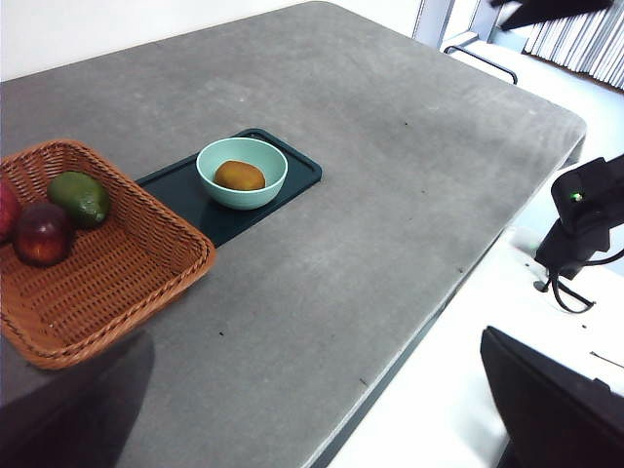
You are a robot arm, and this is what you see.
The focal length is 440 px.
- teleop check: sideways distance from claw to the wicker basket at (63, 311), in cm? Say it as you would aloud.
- left: twenty-six centimetres
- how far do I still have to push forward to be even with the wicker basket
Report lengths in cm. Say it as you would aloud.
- twenty-nine centimetres
